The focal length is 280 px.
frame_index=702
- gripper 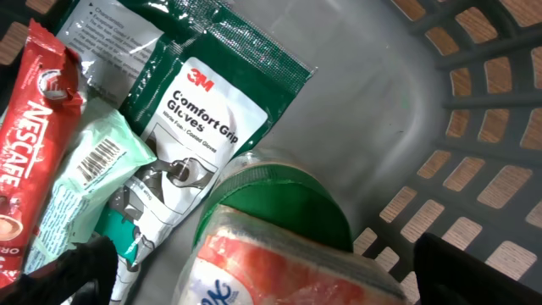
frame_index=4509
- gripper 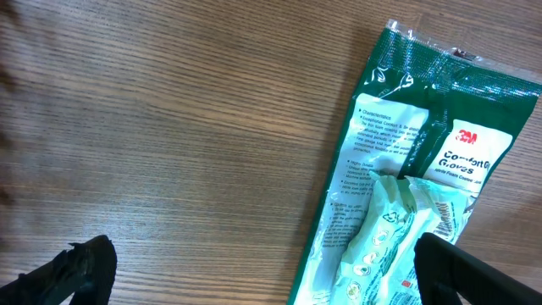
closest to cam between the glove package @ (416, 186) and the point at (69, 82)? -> point at (69, 82)
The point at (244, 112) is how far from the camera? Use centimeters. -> 17.8
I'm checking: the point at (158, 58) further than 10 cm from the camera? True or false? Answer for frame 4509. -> True.
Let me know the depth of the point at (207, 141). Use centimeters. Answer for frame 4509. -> 18.1
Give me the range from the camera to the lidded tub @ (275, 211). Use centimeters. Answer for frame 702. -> 9.3
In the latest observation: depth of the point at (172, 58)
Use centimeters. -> 16.2
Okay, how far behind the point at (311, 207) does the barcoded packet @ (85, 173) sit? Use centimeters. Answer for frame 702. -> 5.4
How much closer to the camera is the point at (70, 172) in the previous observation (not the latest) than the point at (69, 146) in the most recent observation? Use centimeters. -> 2.3
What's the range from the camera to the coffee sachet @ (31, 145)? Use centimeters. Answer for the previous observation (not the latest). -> 13.1
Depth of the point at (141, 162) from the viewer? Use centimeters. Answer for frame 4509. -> 17.9
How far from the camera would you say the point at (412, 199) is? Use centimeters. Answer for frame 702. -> 16.3
